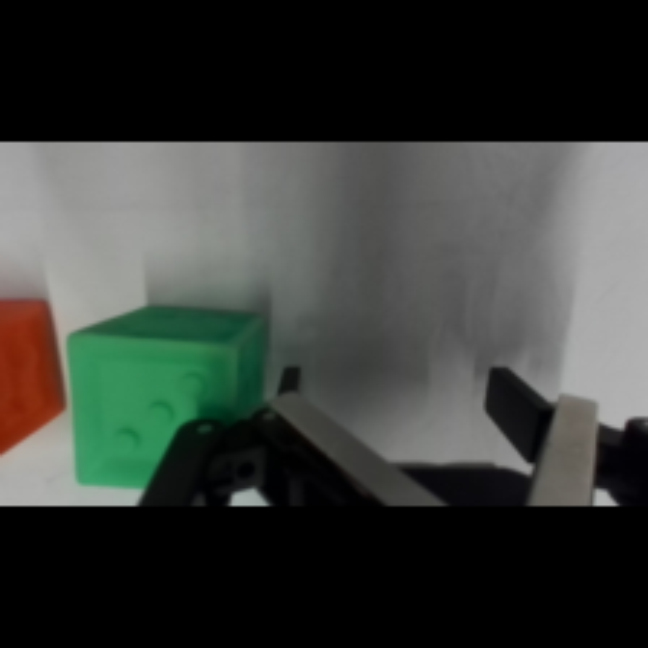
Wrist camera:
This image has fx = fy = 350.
Can you tell how far the point at (490,284) is from the camera?
Answer: 15.3 cm
i need the depth for the point at (151,290)
Answer: 14.8 cm
How far does the point at (117,264) lie from the point of view of this shot?
Answer: 14.5 cm
Measure how far the point at (418,308) and the point at (574,339) are from each other.
Answer: 7.4 cm
What's the as-the-crow-flies distance from the point at (151,290) to the point at (53,446)?
Answer: 8.8 cm
Check: the point at (553,455) nearer than 20 cm to camera? (yes/no)
Answer: yes
